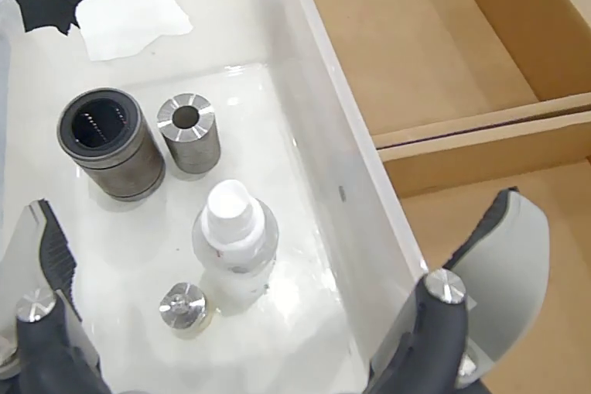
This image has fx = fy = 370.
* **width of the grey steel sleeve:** 0.036 m.
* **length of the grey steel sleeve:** 0.058 m.
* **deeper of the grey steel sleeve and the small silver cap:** The grey steel sleeve.
